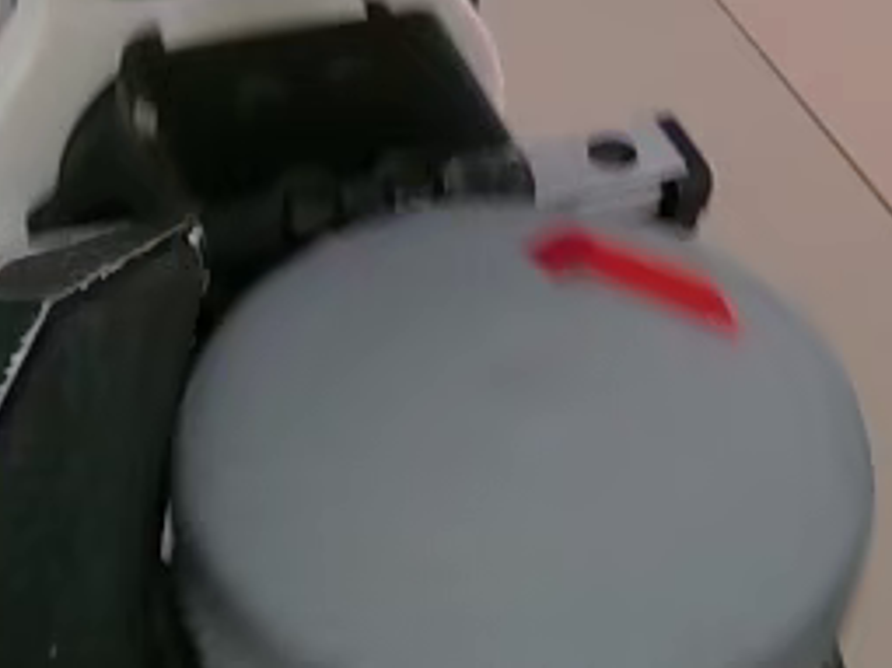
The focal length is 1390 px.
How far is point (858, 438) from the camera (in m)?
0.092
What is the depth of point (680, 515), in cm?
8.4
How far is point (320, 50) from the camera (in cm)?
13.8
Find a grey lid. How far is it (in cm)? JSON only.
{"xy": [498, 491], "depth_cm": 8.5}
